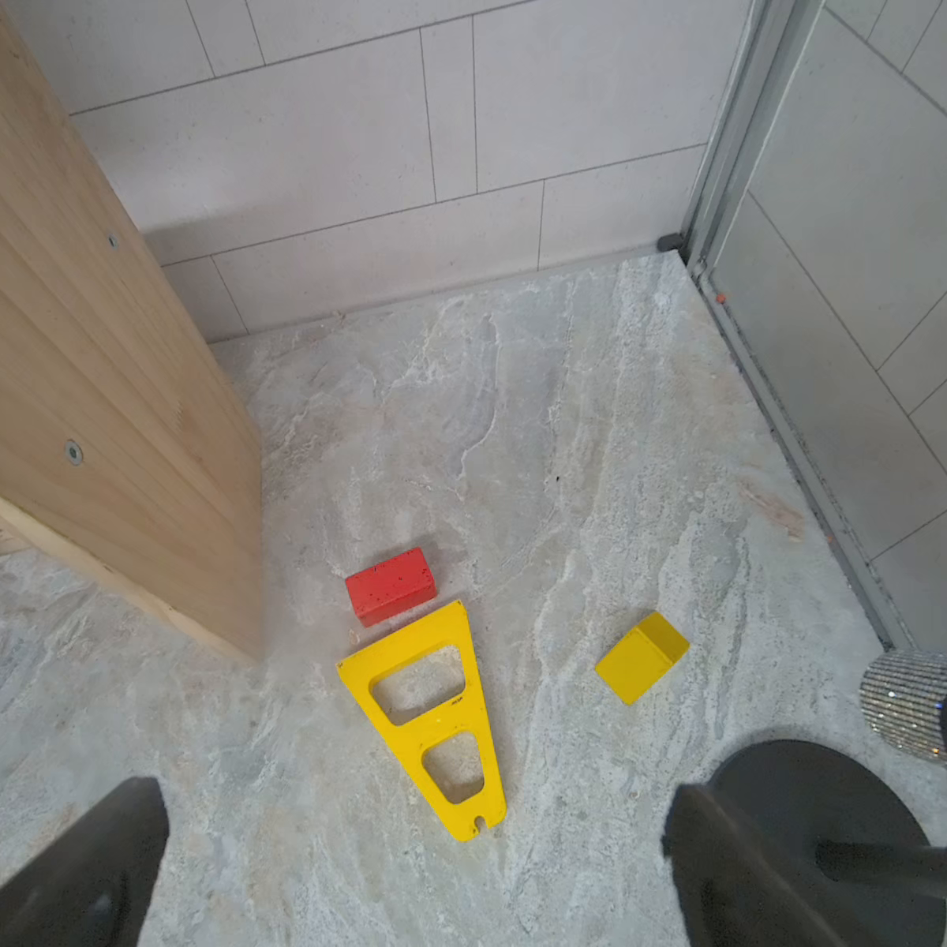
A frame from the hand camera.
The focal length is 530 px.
### Test item: indicate whether the small yellow block located at (641, 656) is located left or right of the gripper.
right

### fingertips to the yellow triangular block located at (421, 722) under 7 inches?
no

### How far off is the red block located at (391, 585) from the hand's fingertips (inches)? Roughly is fine.
roughly 11 inches

### Give the along-axis distance from the fingertip plane to the small yellow block located at (641, 656). Measure in inches. Roughly is fine.
roughly 8 inches

